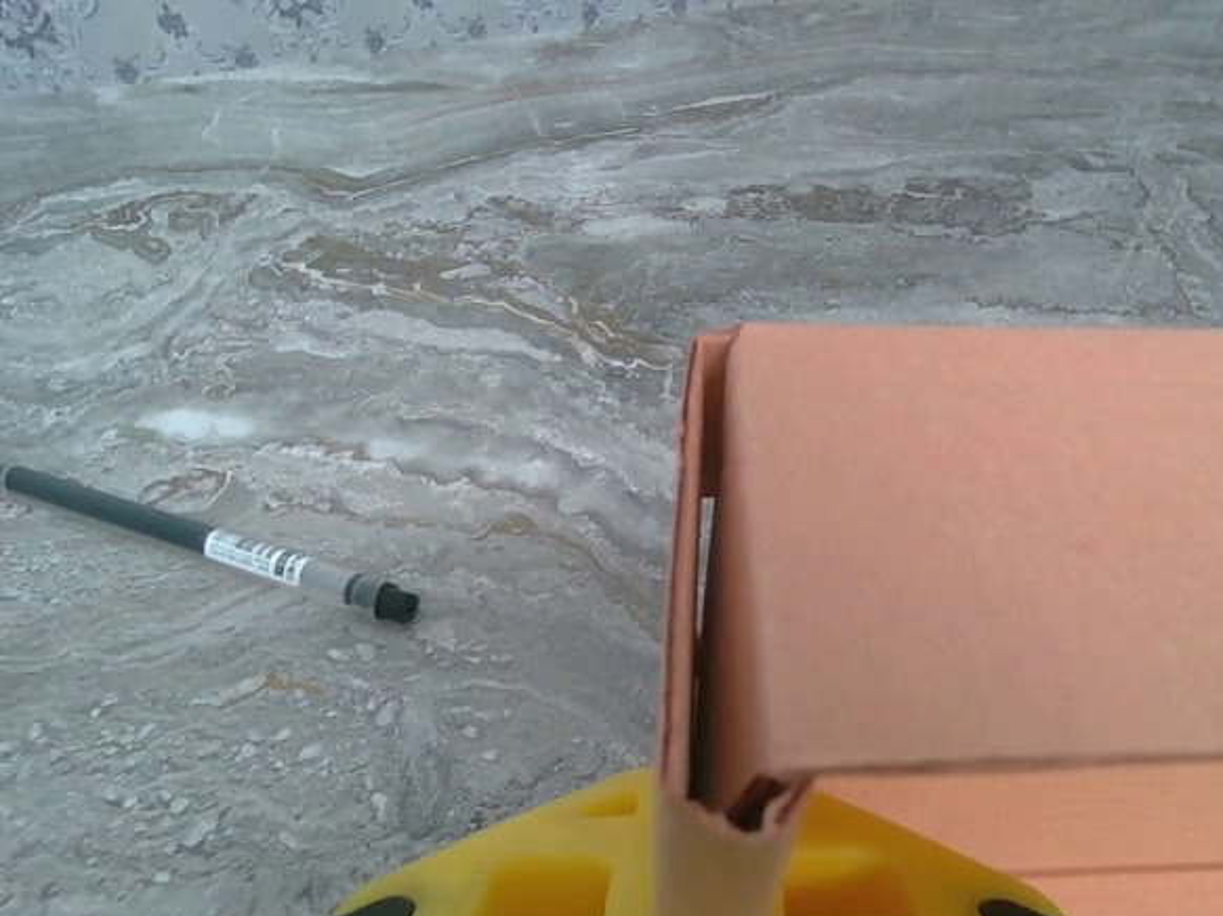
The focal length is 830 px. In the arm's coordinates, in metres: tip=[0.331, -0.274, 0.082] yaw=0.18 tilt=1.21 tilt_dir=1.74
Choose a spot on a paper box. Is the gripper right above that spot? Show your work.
Paper box: at (1009, 555)
Spot straight below the gripper: (694, 815)
Gap right in the picture ≈ 0.017 m
Gap up in the picture ≈ -0.005 m (measured in the arm's xy plane; from this camera angle, the point appears above the landing spot)
Picture right, in the arm's axes = (cos(yaw), sin(yaw)) = (cos(0.18), sin(0.18)) = (0.984, 0.179)
Picture up, in the arm's axes = (-sin(yaw), cos(yaw)) = (-0.179, 0.984)
Move = gap right × picture right + gap up × picture up = 0.017 × (0.984, 0.179) + (-0.005) × (-0.179, 0.984) = (0.018, -0.002) m
New position = tip + move = (0.331, -0.274) + (0.018, -0.002) = (0.349, -0.276) m
Distance to move = √(0.018² + (-0.002)²) = 0.018 m
Lined up (within 0.02 m)? 0.018 < 0.02, so yes
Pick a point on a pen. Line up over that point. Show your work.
Pen: at (213, 547)
Spot straight below the gripper: (694, 815)
Gap right in the picture ≈ -0.115 m
Gap up in the picture ≈ 0.089 m
Picture right, in the arm's axes = (cos(yaw), sin(yaw)) = (cos(0.18), sin(0.18)) = (0.984, 0.179)
Picture up, in the arm's axes = (-sin(yaw), cos(yaw)) = (-0.179, 0.984)
Move = gap right × picture right + gap up × picture up = -0.115 × (0.984, 0.179) + 0.089 × (-0.179, 0.984) = (-0.129, 0.067) m
New position = tip + move = (0.331, -0.274) + (-0.129, 0.067) = (0.202, -0.207) m
Distance to move = √((-0.129)² + 0.067²) = 0.145 m
Lined up to begin with (within 0.02 m)? 0.145 ≥ 0.02, so no
